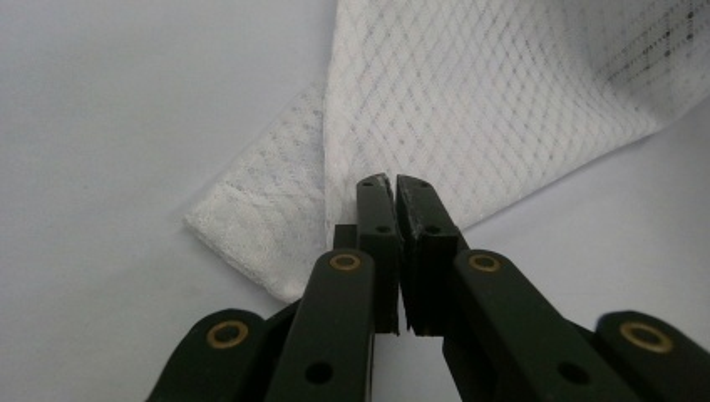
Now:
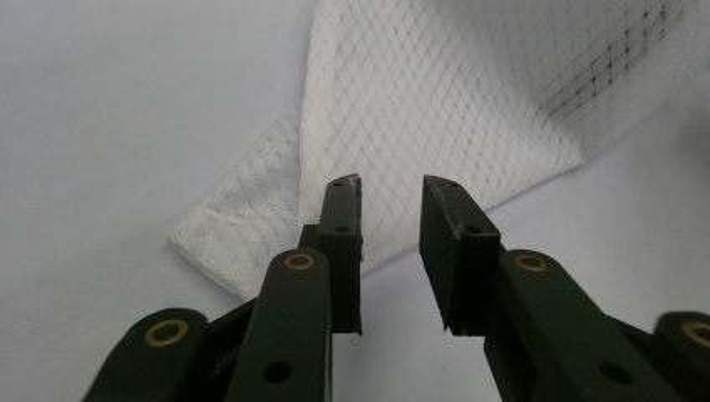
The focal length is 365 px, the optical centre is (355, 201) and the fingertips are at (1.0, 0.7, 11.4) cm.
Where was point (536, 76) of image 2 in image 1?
[595, 33]
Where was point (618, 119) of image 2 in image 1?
[701, 81]
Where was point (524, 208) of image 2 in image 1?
[584, 185]
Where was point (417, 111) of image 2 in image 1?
[456, 78]
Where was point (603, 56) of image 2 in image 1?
[682, 4]
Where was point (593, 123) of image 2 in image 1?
[666, 86]
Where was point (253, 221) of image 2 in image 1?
[279, 201]
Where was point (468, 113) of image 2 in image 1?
[514, 77]
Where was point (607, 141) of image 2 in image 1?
[686, 105]
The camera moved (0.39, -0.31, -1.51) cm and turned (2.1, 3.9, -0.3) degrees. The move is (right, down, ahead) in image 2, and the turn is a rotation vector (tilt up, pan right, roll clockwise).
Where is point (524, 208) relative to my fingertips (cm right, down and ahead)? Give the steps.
Same point in image 1: (584, 185)
Lens distortion: small
With the camera's turn undone = (584, 185) rotated by (-2.1, -3.9, 0.3) degrees = (551, 200)
Shift in x = 551 - 524 = 27 px
Pixels from centre = 551 - 355 = 196 px
Depth = (focal length * move right - pixels from centre * move ahead) / shift = (365 * 0.39 - 196 * (-1.51)) / 27 = (142.35 - (-295.96)) / 27 = 438.31 / 27 = 16.2 cm
Right of the camera = (x - centre x) * depth / focal length = (524 - 355) * 16.2 / 365 = 7.5 cm
Down from the camera = (y - centre y) * depth / focal length = (208 - 201) * 16.2 / 365 = 0.3 cm
From the fingertips = (right, down, depth) - fingertips = (7.5, 0.3, 16.2) - (1.0, 0.7, 11.4) = (6.5, -0.4, 4.8) cm
Between the fingers? no
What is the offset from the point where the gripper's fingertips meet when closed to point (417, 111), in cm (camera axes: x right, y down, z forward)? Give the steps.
Same point in image 1: (456, 78)
Lens distortion: small
With the camera's turn undone = (456, 78) rotated by (-2.1, -3.9, 0.3) degrees = (429, 95)
Shift in y = 95 - 111 = -16 px
Pixels from centre = 95 - 201 = -106 px
Depth = (focal length * move down - pixels from centre * move ahead) / shift = (365 * (-0.31) - (-106) * (-1.51)) / (-16) = (-113.15 - 160.06) / (-16) = -273.21 / (-16) = 17.1 cm
Right of the camera = (x - centre x) * depth / focal length = (417 - 355) * 17.1 / 365 = 2.9 cm
Down from the camera = (y - centre y) * depth / focal length = (111 - 201) * 17.1 / 365 = -4.2 cm
From the fingertips = (right, down, depth) - fingertips = (2.9, -4.2, 17.1) - (1.0, 0.7, 11.4) = (1.9, -4.9, 5.7) cm
Between the fingers? no
